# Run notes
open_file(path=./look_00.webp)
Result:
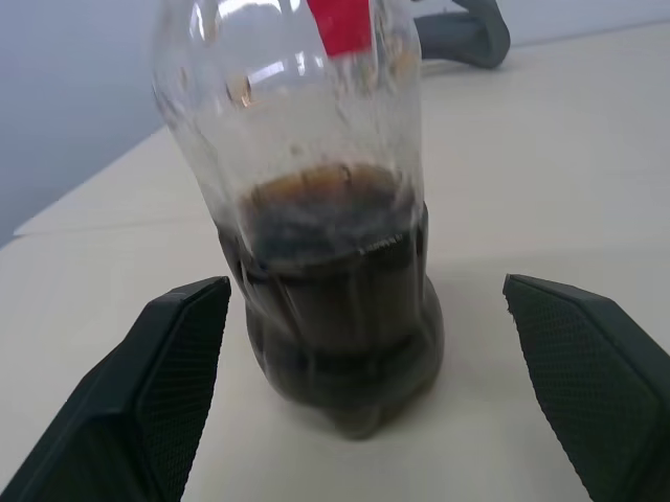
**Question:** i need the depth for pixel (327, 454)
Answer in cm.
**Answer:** Approx. 11.7 centimeters.

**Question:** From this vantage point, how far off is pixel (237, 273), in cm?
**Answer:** Approx. 10.8 centimeters.

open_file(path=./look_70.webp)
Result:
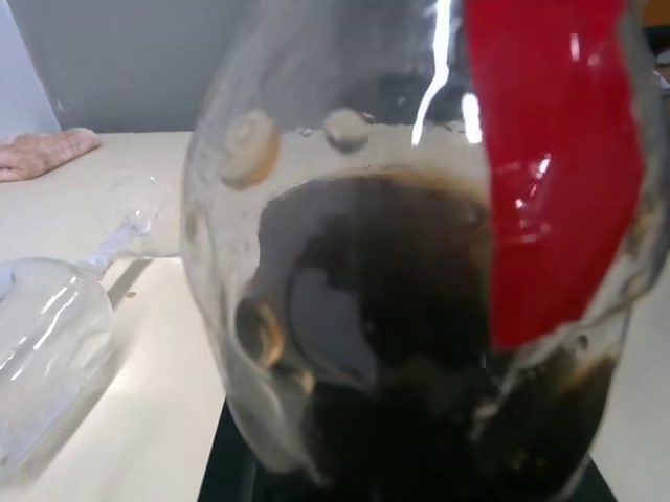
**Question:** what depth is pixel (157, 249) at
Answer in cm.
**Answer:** Approx. 31.4 centimeters.

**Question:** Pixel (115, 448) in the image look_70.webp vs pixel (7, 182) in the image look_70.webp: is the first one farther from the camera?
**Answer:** No.

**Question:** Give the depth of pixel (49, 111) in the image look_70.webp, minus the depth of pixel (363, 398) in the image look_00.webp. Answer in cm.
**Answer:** 60.4 centimeters.

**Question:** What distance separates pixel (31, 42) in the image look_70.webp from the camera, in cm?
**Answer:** Approx. 66.8 centimeters.

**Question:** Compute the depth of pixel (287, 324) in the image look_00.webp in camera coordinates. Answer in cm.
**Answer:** Approx. 10.7 centimeters.

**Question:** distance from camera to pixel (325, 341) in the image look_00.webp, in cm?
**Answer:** Approx. 10.6 centimeters.

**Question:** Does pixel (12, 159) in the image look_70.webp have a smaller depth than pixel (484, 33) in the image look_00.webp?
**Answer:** No.

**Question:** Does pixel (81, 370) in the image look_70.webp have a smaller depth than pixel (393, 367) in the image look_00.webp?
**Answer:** No.

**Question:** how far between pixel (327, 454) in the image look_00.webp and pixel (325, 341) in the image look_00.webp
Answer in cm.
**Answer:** Approx. 3.6 centimeters.

